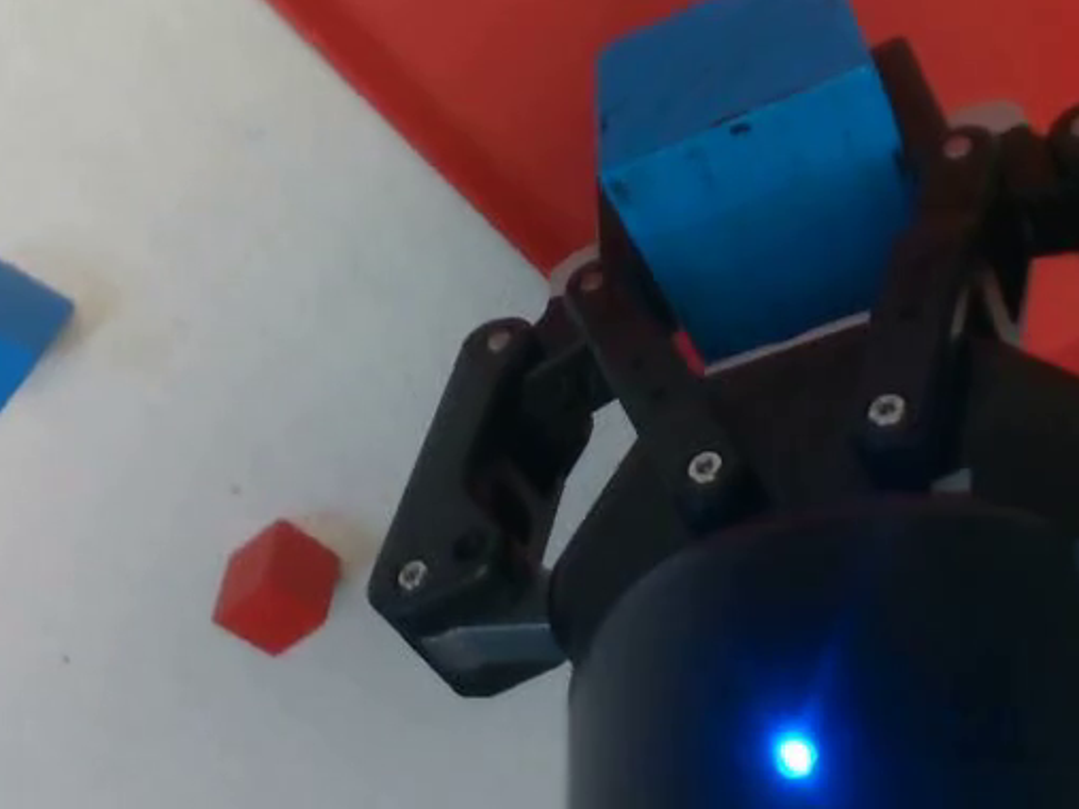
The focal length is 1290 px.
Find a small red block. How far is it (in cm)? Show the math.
Location: (279, 580)
Endpoints: (248, 639), (308, 536)
Size in the image = √((308 - 248)² + (639 - 536)²) = 119 px
Real size ≈ 3.9 cm
Distance = focal length × real size / size in the image = 1290 × 3.9 / 119 = 42.3 cm
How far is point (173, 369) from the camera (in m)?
0.417
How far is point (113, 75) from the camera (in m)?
0.359
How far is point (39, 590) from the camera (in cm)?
47.5
